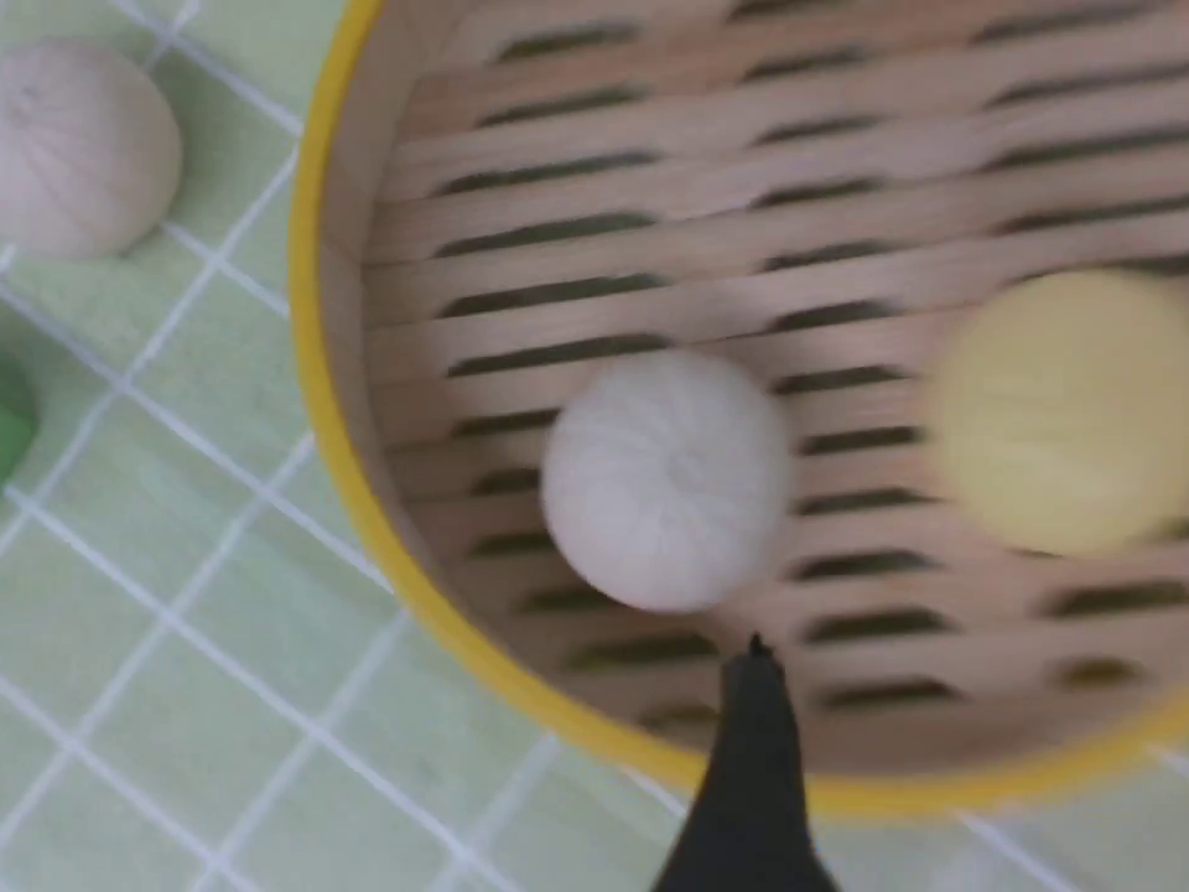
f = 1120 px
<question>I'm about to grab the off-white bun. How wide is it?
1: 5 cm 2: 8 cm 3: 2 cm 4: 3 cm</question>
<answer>1</answer>
